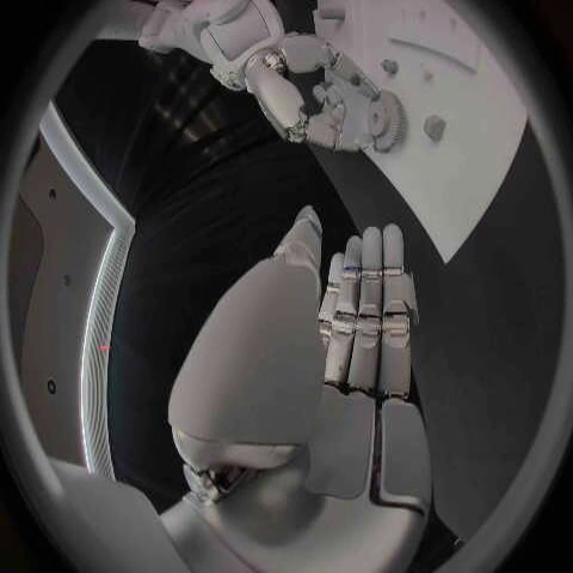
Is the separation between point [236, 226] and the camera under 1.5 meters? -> Yes.
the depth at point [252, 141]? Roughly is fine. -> Approx. 1.11 meters.
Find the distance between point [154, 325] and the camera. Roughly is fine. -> Approx. 0.74 meters.
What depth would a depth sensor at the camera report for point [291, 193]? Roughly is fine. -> Approx. 0.89 meters.
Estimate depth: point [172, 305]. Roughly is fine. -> Approx. 0.77 meters.
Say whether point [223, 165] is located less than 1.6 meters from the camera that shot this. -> Yes.
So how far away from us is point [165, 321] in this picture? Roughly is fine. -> Approx. 0.74 meters.
